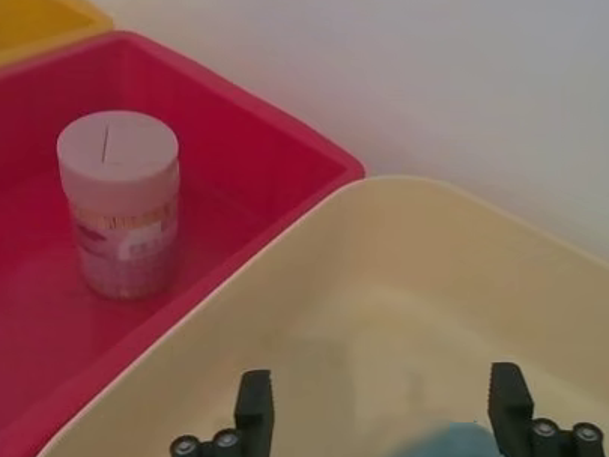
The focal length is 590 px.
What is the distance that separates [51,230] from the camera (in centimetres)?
32.6

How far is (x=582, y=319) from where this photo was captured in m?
0.262

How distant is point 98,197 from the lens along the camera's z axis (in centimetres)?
25.1

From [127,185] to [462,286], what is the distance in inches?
6.58

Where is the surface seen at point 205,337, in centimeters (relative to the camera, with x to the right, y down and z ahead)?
(-3.6, 4.1, 22.1)

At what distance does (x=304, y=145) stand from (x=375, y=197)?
2.03 inches

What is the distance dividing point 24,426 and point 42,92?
207 millimetres

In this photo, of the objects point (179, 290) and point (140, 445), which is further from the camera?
point (179, 290)

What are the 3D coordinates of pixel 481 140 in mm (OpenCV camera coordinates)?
(96, -48, 315)

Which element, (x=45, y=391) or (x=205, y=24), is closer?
(x=45, y=391)

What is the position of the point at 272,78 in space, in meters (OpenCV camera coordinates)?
(-0.020, -0.099, 0.402)

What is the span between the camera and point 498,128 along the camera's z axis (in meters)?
0.304

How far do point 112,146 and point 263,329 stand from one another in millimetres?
102

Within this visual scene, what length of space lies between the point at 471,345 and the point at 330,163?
4.76 inches

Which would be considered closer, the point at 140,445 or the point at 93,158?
the point at 140,445

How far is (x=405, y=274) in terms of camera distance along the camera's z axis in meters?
0.313

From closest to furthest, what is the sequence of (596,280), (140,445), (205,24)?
(140,445)
(596,280)
(205,24)

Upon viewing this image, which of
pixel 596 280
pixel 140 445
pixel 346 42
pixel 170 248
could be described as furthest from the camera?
pixel 346 42

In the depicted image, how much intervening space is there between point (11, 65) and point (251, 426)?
254 millimetres

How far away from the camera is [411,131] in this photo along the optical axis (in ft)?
1.134

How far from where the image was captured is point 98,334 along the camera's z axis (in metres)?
0.286

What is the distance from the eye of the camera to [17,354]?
0.905 feet

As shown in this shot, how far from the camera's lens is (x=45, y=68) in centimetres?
32.7
